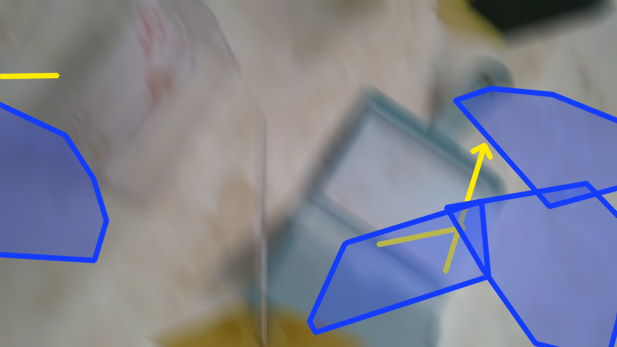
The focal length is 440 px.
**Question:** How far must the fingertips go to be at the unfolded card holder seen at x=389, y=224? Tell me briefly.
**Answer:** 0.178 m, roughly.

